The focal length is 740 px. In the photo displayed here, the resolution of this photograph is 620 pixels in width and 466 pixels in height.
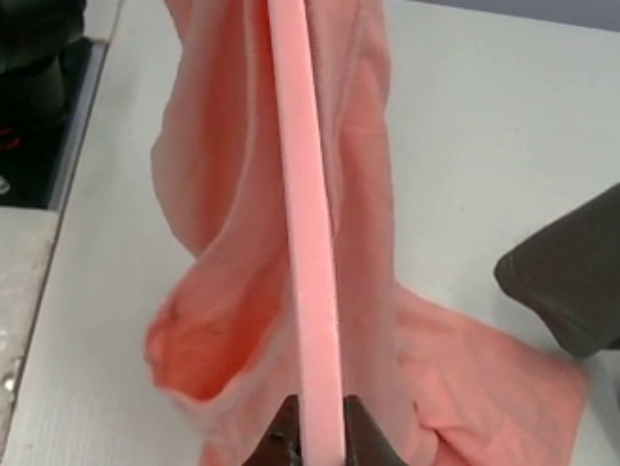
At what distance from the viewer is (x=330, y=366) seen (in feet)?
0.378

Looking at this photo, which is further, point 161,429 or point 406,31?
point 406,31

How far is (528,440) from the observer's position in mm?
506

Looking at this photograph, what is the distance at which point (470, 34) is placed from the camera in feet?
2.622

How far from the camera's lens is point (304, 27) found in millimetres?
141

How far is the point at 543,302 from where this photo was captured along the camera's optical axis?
0.498 m

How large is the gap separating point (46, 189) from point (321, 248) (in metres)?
0.511

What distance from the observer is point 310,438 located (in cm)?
11.1

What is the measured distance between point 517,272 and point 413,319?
0.087 m

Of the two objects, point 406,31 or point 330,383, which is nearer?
point 330,383

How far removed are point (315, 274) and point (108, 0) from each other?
68.6 centimetres

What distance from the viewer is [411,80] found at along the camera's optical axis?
74.0cm

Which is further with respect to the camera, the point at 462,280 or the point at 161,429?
the point at 462,280

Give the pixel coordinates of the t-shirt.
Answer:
(217, 127)

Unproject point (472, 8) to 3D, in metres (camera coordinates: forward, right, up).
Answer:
(0.883, 0.189, 0.259)

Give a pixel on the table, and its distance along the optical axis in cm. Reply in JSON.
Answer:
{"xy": [547, 146], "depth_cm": 71.1}

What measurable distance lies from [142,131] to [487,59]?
0.362m

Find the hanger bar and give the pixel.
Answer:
[294,183]

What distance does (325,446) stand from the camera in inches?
4.36

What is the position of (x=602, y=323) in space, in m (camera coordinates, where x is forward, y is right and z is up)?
(0.484, 0.195, -0.060)
